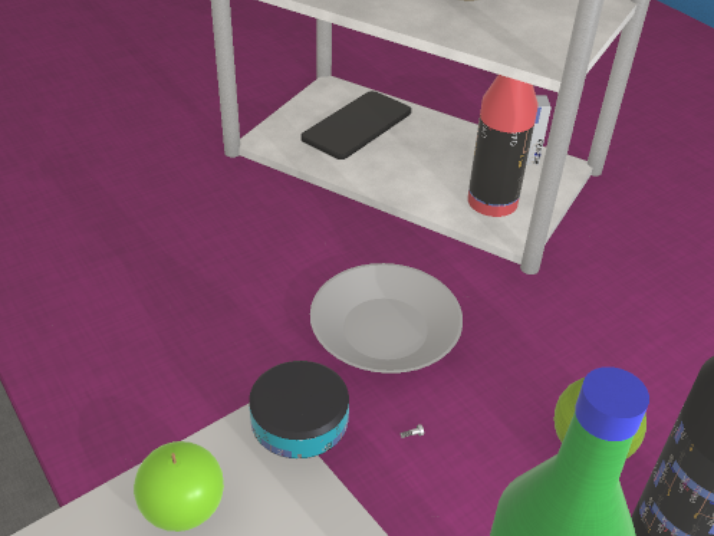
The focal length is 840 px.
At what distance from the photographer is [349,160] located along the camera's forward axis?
1.01m

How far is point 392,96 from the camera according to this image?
1124 mm

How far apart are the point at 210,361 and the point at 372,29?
358mm

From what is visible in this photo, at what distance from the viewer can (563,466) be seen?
1.343 feet

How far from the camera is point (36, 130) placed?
105.8 cm

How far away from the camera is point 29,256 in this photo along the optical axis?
88.3 centimetres

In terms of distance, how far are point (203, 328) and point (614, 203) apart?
0.50 metres

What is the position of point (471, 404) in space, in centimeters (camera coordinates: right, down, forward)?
(10.4, 12.4, 75.5)

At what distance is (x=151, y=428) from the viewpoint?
725 millimetres

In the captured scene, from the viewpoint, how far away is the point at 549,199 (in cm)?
81.9

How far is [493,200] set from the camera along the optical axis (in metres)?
0.93

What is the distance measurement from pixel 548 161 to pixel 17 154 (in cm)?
63.4

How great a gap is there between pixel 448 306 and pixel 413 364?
3.29 inches

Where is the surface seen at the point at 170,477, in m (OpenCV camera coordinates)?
(-0.137, 0.154, 0.617)

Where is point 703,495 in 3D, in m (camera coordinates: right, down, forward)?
(0.232, 0.152, 0.556)

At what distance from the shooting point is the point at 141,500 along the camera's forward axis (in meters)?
0.62

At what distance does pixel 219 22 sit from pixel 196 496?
0.52m

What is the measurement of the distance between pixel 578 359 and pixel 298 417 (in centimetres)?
28.4
